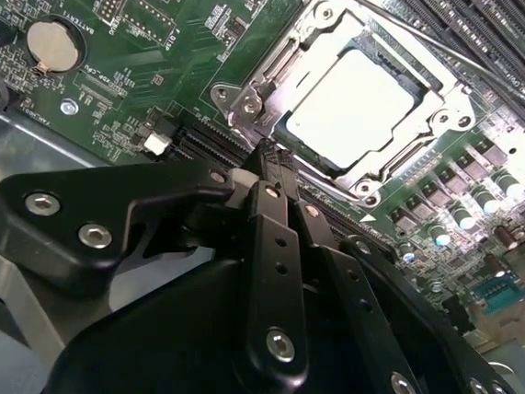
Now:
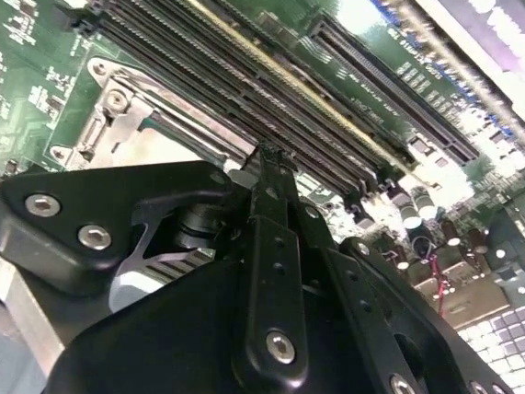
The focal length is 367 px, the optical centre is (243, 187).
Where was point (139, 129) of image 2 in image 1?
[339, 54]
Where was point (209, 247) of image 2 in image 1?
on the gripper
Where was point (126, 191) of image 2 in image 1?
on the gripper
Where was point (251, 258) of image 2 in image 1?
on the gripper
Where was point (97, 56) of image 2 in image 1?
out of view
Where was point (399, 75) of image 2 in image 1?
out of view
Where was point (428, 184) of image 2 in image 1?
out of view
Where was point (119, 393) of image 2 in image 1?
on the gripper
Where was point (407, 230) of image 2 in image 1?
out of view
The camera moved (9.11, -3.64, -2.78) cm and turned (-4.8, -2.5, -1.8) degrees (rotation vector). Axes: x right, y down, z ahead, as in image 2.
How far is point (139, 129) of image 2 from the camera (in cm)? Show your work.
Same point in image 1: (339, 54)
Lens distortion: small
Without the rotation = (339, 54) rotated by (4.8, 2.5, 1.8) degrees = (365, 20)
Parallax in x = 365 − 139 = 226 px
Pixels from centre = 365 − 243 = 122 px
Depth = (focal length × move right − pixels from centre × move ahead) / parallax = (367 × 9.11 − 122 × (-2.78)) / 226 = (3343.37 − (-339.16)) / 226 = 3682.53 / 226 = 16.3 cm
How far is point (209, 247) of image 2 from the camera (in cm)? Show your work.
Same point in image 1: it moves with the camera, so can't triangulate
Depth by eye ≈ 11.0 cm
